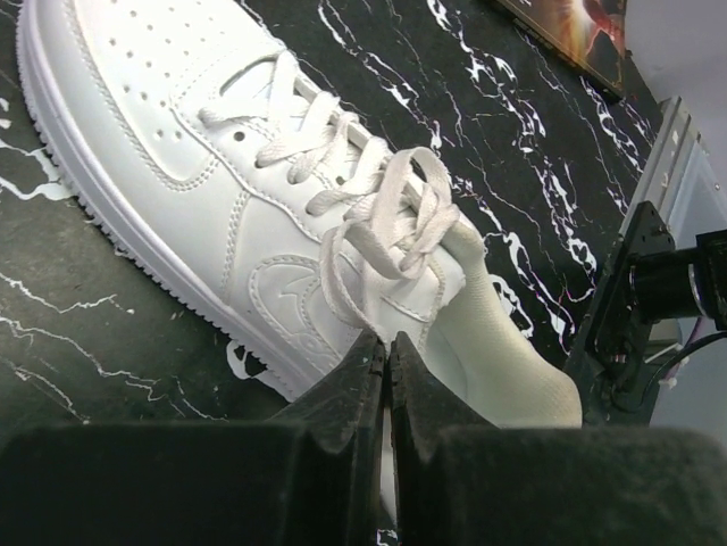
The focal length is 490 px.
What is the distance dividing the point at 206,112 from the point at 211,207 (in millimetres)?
34

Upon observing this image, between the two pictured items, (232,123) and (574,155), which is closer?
(232,123)

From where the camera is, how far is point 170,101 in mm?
183

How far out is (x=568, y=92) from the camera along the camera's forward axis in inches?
17.66

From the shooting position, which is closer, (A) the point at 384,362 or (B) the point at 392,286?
(A) the point at 384,362

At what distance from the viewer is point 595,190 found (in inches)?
17.65

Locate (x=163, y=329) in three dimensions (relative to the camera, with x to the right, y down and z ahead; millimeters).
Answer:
(-89, 25, 225)

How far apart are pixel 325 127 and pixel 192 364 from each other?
0.123 metres

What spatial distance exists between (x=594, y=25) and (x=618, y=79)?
58mm

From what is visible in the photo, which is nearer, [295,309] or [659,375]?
[295,309]

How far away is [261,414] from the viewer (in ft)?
0.797

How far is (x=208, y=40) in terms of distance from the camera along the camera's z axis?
0.628ft

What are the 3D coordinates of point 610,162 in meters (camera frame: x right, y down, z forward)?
(0.245, -0.110, 0.471)

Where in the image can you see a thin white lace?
[375,245]

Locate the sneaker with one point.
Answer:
(170, 137)

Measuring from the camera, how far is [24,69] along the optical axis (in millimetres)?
201

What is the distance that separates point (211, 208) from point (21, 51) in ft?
0.327

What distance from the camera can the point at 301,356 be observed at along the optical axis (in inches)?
7.97

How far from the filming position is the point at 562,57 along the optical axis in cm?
44.5
